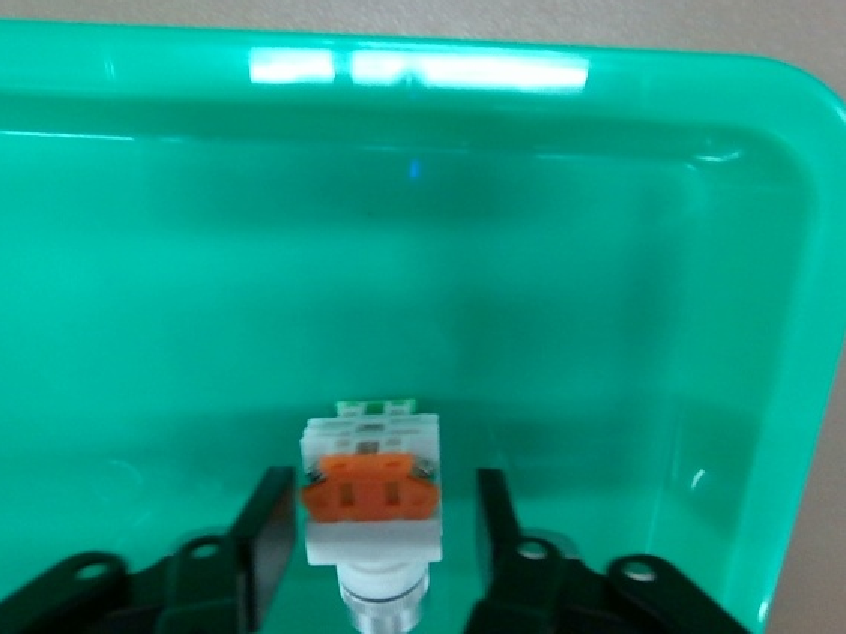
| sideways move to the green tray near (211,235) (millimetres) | left 48 |
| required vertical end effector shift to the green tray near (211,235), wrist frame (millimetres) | up 75 |
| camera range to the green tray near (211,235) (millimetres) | 163 |
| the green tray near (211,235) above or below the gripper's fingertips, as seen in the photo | above |
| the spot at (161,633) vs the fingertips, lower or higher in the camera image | lower |
